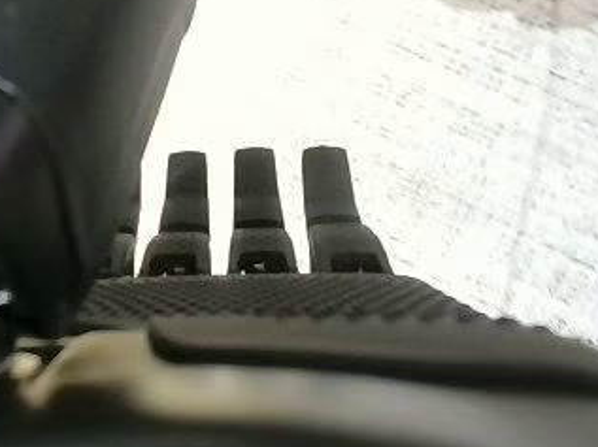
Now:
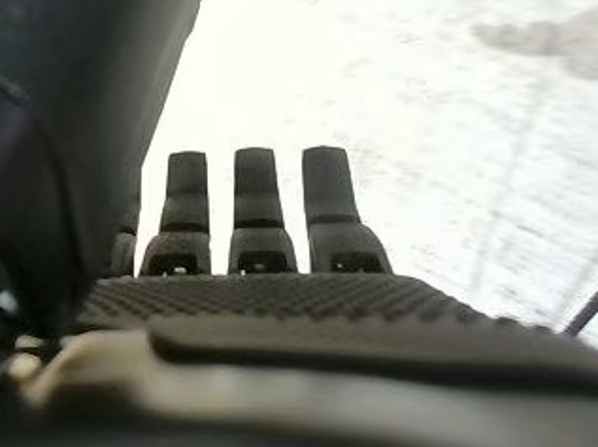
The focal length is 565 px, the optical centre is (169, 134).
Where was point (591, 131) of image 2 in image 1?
out of view
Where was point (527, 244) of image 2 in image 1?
[576, 276]
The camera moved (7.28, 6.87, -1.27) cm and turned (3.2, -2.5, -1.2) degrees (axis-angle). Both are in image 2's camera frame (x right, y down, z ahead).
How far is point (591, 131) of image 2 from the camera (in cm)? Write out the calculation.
In image 1: out of view, so can't triangulate
Depth by eye ≈ 50.7 cm
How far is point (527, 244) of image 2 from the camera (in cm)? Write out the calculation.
In image 1: (576, 276)
Lens distortion: small
Corrected for the turn = (576, 276) rotated by (-3.2, 2.5, 1.2) degrees = (618, 325)
Parallax in x = 618 - 527 = 91 px
Pixels from centre = 618 - 169 = 449 px
Depth = (focal length · move right - pixels from centre · move ahead) / parallax = (565 · 7.28 - 449 · (-1.27)) / 91 = (4113.2 - (-570.23)) / 91 = 4683.43 / 91 = 51.5 cm
